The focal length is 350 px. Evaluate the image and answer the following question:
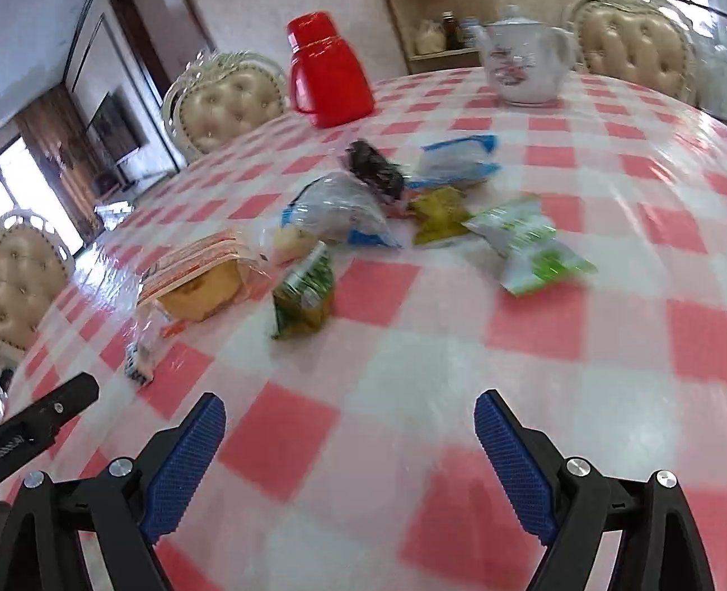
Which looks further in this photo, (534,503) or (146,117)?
(146,117)

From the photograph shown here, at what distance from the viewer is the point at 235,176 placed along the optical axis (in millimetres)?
551

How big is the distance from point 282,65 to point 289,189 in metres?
1.30

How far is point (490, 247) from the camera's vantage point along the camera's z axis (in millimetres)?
229

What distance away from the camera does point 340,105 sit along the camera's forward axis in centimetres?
57.2

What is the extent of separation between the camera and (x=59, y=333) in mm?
359

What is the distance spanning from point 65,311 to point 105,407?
340mm

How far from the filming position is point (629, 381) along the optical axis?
12.9cm

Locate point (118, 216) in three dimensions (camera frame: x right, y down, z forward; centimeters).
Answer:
(-254.7, -84.8, 288.0)

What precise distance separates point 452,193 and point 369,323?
0.12 metres

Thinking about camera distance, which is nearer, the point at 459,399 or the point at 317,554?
the point at 317,554

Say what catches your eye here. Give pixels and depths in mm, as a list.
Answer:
- light green packet (528, 251): 182 mm
- wooden shelf (434, 15): 977 mm
- red jug (329, 71): 532 mm
- bread pack (198, 279): 240 mm
- white teapot (524, 63): 380 mm
- dark green packet (305, 299): 195 mm

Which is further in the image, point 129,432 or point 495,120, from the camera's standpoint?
point 495,120

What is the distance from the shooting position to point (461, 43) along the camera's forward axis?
1022 millimetres

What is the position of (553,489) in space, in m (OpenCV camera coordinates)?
(0.047, 0.046, 0.065)

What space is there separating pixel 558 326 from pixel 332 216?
164 mm

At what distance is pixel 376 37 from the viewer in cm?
102.8

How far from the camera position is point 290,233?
28.9 cm
